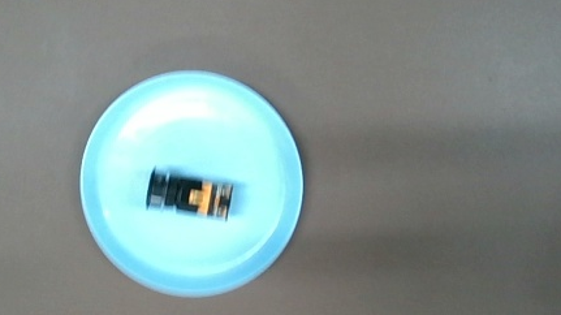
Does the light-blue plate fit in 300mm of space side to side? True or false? true
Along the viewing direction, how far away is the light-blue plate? 421mm
